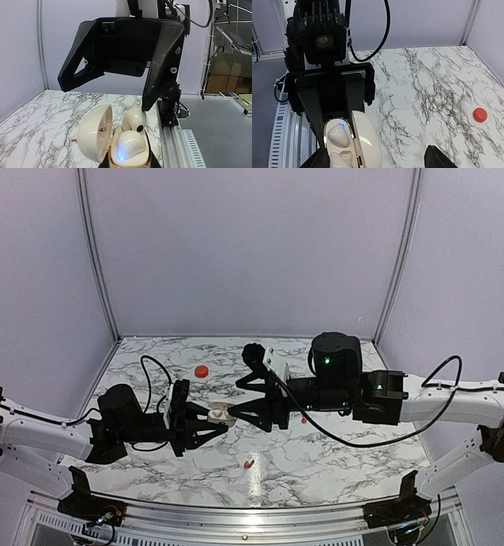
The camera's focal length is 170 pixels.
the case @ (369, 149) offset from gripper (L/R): 0.6 cm to the left.
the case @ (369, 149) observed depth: 10.2 cm.
